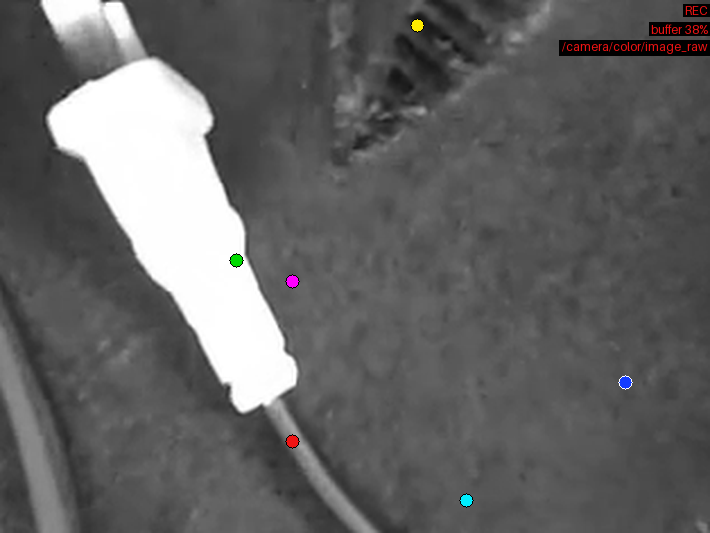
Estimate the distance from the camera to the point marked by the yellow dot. approx. 107 millimetres
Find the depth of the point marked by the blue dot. approx. 126 millimetres
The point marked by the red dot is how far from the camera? approx. 118 millimetres
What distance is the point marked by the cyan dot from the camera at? approx. 118 millimetres
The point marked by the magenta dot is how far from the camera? approx. 125 millimetres
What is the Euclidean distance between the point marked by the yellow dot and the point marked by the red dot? approx. 48 millimetres
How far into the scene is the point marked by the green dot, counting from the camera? approx. 119 millimetres
